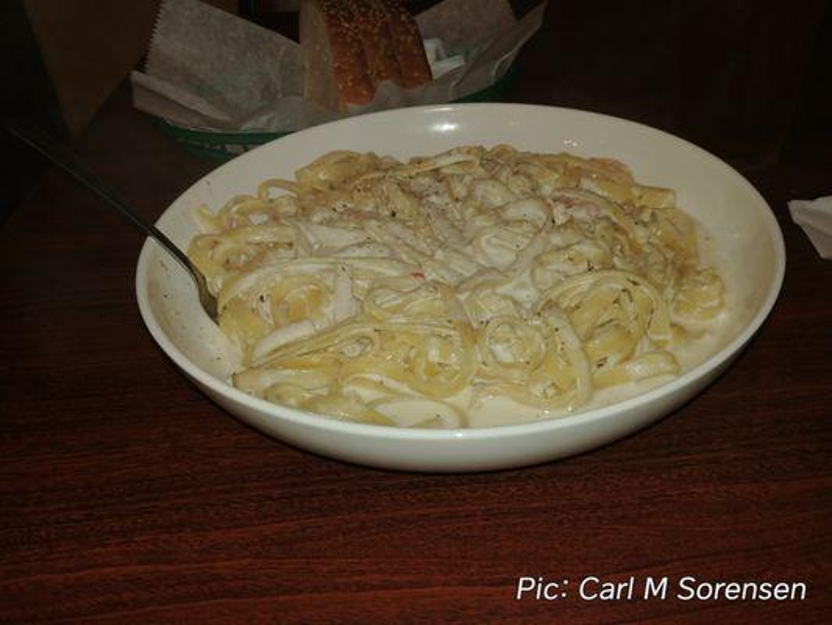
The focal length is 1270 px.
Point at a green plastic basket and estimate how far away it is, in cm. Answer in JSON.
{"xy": [258, 138], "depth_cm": 74.1}
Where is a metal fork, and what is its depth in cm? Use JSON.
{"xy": [111, 200], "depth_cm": 57.6}
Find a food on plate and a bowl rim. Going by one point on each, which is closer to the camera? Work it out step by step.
Food on plate: at (456, 286), depth ≈ 58.2 cm
Bowl rim: at (469, 432), depth ≈ 46.1 cm
Compare the depths: 46.1 < 58.2
Closer to the camera: bowl rim
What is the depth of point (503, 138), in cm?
69.9
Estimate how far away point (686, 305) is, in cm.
57.2
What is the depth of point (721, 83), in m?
0.718
